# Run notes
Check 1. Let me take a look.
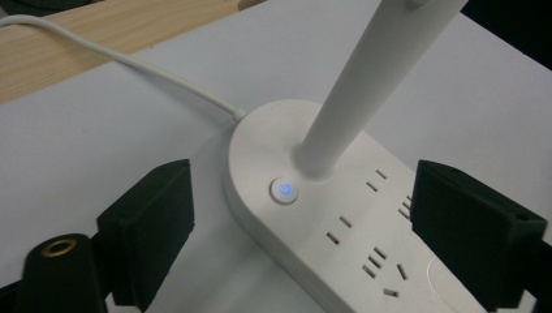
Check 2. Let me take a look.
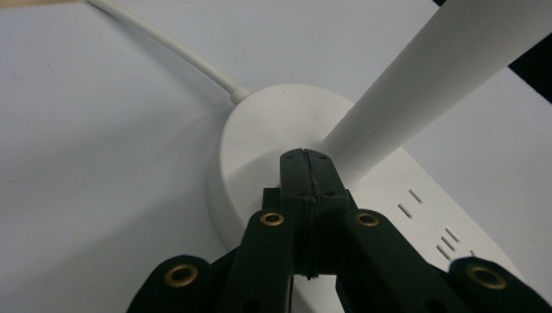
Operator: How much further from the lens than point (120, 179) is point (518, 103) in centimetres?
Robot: 20.7 cm
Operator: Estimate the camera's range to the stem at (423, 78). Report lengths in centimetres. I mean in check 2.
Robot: 7.6 cm
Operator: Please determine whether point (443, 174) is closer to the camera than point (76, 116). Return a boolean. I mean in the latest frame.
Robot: false
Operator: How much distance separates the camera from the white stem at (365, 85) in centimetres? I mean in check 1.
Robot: 10.7 cm
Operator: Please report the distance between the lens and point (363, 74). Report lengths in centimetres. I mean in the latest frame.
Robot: 23.3 cm
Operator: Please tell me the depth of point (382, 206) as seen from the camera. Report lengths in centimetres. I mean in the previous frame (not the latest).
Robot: 16.7 cm
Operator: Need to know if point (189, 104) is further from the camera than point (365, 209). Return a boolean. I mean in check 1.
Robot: true
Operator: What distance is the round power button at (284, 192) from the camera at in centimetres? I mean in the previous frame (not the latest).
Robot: 15.5 cm
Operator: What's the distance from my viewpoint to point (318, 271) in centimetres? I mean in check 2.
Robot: 7.8 cm
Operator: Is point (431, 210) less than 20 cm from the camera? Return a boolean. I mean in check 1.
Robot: true
